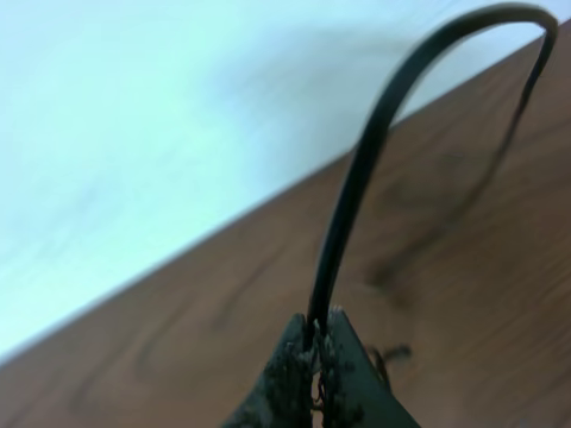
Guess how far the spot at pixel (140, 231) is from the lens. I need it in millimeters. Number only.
417
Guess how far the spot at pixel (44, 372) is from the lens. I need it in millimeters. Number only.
492
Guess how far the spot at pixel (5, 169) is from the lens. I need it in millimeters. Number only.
311
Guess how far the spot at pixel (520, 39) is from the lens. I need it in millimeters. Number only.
401
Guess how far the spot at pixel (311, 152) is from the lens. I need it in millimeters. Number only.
419
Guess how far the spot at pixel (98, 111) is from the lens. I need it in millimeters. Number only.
301
